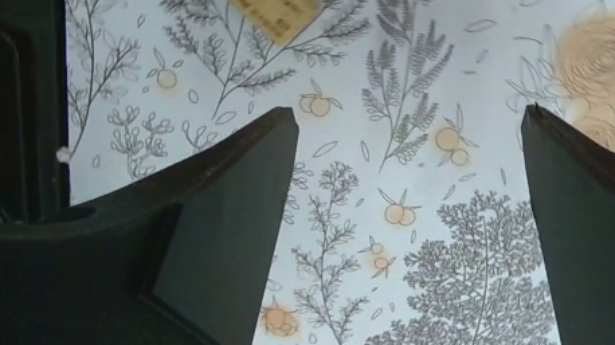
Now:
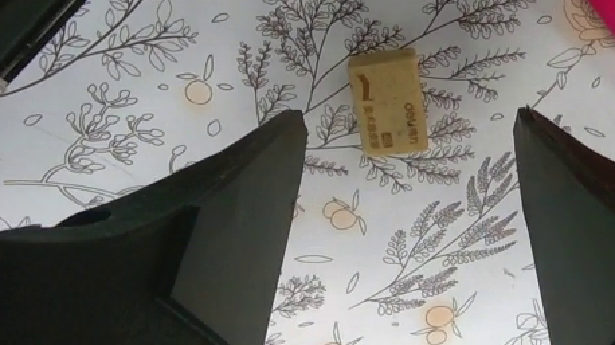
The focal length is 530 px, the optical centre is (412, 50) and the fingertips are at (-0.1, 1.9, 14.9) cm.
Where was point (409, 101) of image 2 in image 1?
out of view
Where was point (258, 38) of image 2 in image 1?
[171, 17]
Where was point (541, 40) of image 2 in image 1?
out of view
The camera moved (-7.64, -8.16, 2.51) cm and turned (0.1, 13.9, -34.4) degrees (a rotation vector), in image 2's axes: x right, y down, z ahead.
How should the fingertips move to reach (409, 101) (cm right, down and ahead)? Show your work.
Same point in image 1: out of view, so can't triangulate
Estimated depth: about 16.7 cm
Right of the camera = (x - centre x) * depth / focal length = (409 - 412) * 16.7 / 530 = -0.1 cm
Down from the camera = (y - centre y) * depth / focal length = (101 - 50) * 16.7 / 530 = 1.6 cm
From the fingertips = (right, down, depth) - fingertips = (-0.1, 1.6, 16.7) - (-0.1, 1.9, 14.9) = (0.0, -0.3, 1.8) cm
Would closing now pinch that exact spot? maybe
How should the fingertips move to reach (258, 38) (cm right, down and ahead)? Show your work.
Same point in image 1: (171, 17)
Lens distortion: small
Corrected for the turn = (171, 17) rotated by (-0.1, -13.9, 34.4) degrees = (76, -177)
Shift in y = -177 - 38 = -215 px
Pixels from centre = -177 - 50 = -227 px
Depth = (focal length * move down - pixels from centre * move ahead) / shift = (530 * (-8.16) - (-227) * 2.51) / (-215) = (-4324.8 - (-569.77)) / (-215) = -3755.03 / (-215) = 17.5 cm
Right of the camera = (x - centre x) * depth / focal length = (258 - 412) * 17.5 / 530 = -5.1 cm
Down from the camera = (y - centre y) * depth / focal length = (38 - 50) * 17.5 / 530 = -0.4 cm
From the fingertips = (right, down, depth) - fingertips = (-5.1, -0.4, 17.5) - (-0.1, 1.9, 14.9) = (-5.0, -2.3, 2.6) cm
Would closing now pinch that exact spot? no
